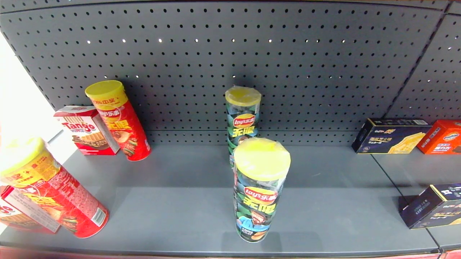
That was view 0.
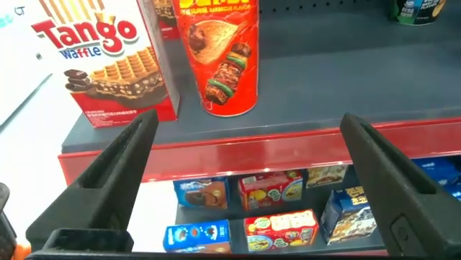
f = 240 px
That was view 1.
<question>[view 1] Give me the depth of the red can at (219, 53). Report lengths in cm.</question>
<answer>20.8</answer>
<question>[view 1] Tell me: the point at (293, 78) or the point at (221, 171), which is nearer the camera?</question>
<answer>point at (221, 171)</answer>
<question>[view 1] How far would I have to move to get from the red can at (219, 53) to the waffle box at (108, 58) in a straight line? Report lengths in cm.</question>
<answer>9.5</answer>
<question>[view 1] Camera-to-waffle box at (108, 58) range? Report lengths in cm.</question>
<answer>19.8</answer>
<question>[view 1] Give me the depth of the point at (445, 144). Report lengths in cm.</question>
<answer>23.0</answer>
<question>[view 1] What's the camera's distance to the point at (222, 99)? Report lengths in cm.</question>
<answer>23.5</answer>
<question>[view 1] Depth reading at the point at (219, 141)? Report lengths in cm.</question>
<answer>22.6</answer>
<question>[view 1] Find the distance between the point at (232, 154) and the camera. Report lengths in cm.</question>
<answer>23.1</answer>
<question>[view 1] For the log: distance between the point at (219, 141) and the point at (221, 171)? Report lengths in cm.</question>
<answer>3.4</answer>
